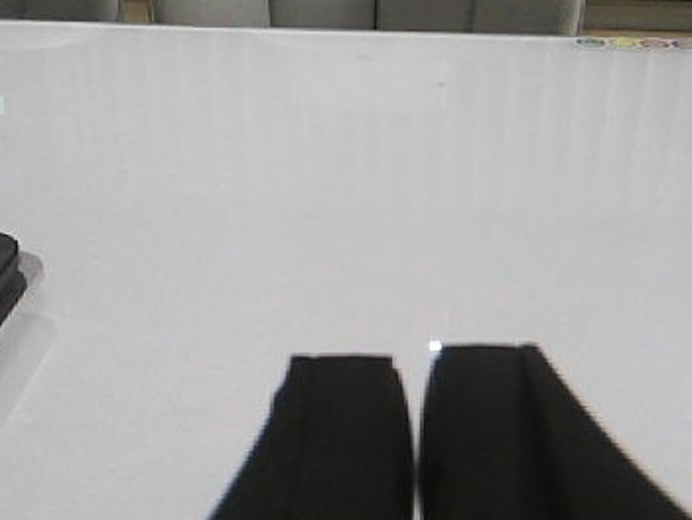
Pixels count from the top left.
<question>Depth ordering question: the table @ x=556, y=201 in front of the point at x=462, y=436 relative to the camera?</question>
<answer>nope</answer>
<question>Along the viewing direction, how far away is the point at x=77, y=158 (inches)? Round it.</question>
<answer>Roughly 25 in.</answer>
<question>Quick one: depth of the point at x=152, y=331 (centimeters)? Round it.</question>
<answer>I'd say 46 cm.</answer>
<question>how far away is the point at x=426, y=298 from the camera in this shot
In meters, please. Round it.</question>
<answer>About 0.49 m from the camera.</answer>
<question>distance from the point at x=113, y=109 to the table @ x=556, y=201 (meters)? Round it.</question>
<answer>The distance is about 0.32 m.</answer>
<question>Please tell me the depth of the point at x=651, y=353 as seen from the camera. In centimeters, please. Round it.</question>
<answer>I'd say 45 cm.</answer>
